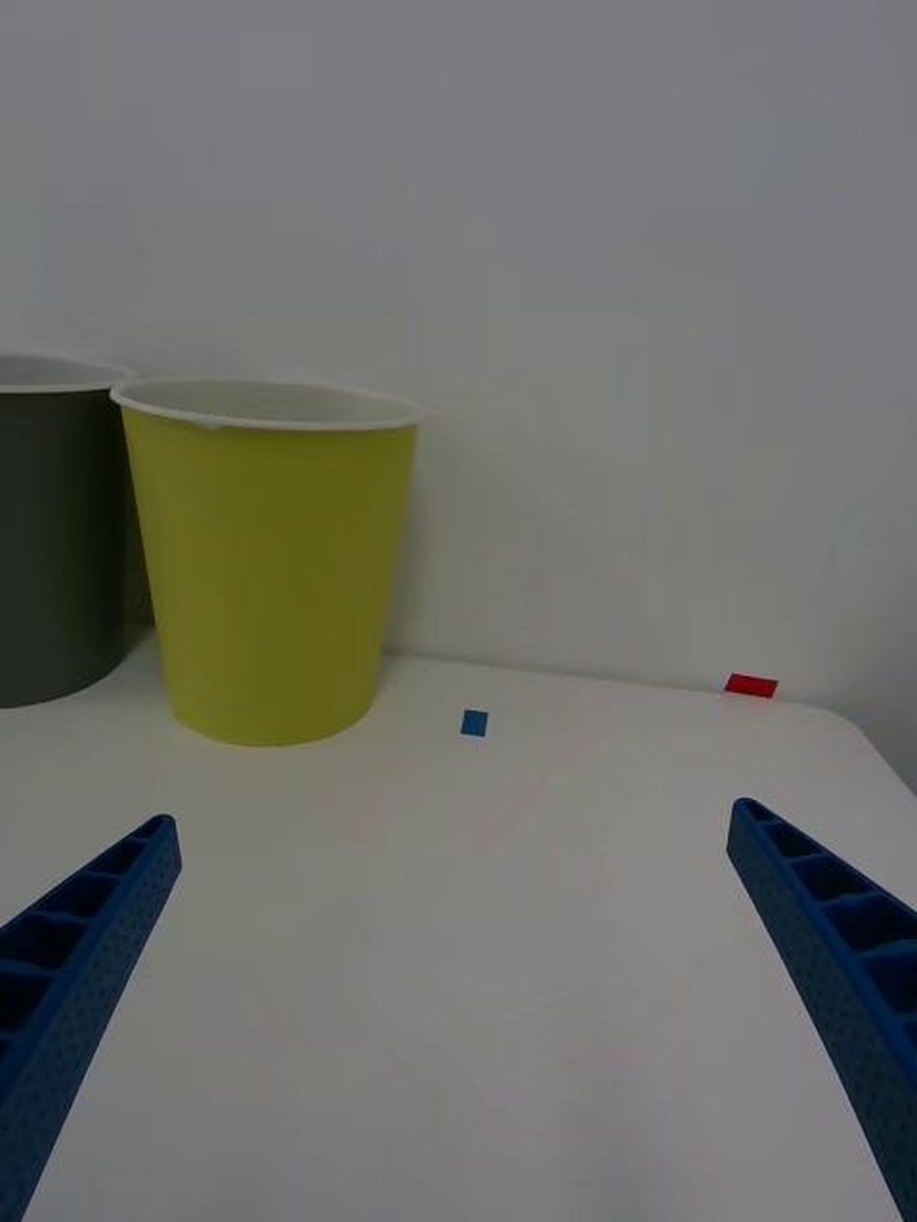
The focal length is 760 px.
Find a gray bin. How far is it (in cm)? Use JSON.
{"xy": [50, 533], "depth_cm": 51.3}
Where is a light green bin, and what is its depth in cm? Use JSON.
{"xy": [268, 562], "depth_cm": 46.5}
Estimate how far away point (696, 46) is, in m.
0.47
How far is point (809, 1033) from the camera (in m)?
0.33
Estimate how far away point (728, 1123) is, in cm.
29.0
